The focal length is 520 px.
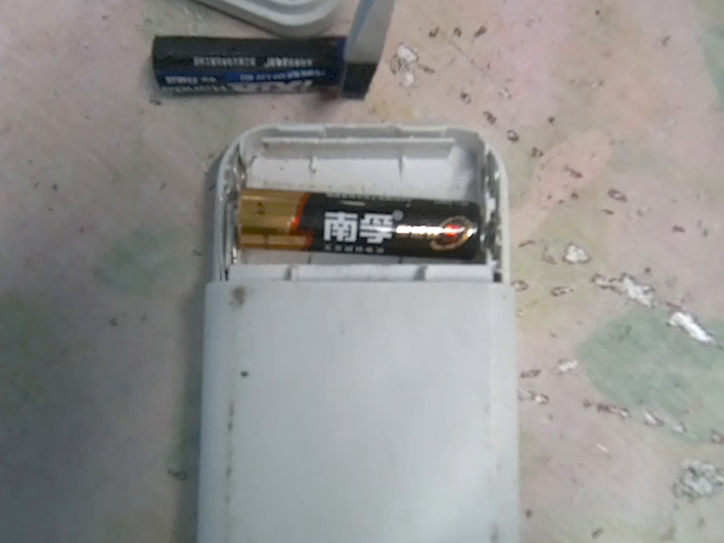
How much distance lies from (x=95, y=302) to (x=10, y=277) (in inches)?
0.73

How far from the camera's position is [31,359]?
0.10m

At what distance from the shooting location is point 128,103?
11.0 centimetres

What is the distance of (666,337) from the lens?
10.1 centimetres

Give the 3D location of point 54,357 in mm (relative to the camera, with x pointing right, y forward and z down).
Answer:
(-62, 104, 16)

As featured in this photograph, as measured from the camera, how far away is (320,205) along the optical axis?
9.5cm

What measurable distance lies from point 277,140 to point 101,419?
0.06 meters

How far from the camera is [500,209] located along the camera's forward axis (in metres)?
0.10

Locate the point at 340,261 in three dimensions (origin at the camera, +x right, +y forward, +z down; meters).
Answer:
(-0.004, 0.097, -0.001)

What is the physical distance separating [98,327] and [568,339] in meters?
0.09

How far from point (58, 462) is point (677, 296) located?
125 mm

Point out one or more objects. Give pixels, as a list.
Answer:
- small white remote control (358,437)

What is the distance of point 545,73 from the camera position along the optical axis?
0.359 feet

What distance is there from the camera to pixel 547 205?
105mm

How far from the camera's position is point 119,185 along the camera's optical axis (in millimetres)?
108
